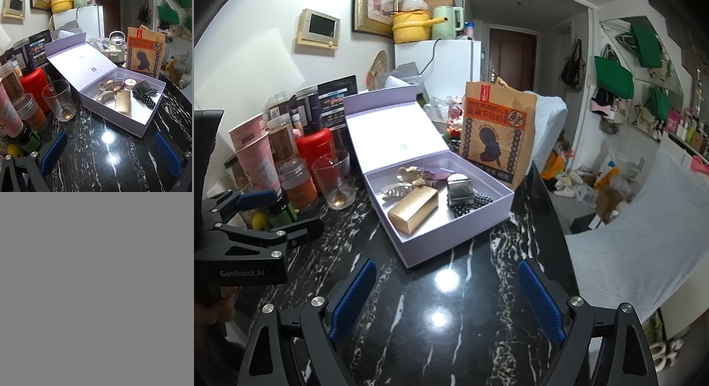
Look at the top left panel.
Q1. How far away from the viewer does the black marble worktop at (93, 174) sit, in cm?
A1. Estimated at 20 centimeters.

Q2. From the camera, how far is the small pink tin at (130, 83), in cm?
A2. 40 centimeters, roughly.

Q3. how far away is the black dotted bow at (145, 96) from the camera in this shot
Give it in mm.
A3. Roughly 331 millimeters from the viewpoint.

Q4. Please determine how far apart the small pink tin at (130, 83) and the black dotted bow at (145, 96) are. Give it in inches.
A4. Roughly 4 inches.

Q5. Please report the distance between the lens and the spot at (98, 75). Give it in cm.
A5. Around 40 centimeters.

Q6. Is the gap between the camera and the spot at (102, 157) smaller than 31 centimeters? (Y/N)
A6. Y

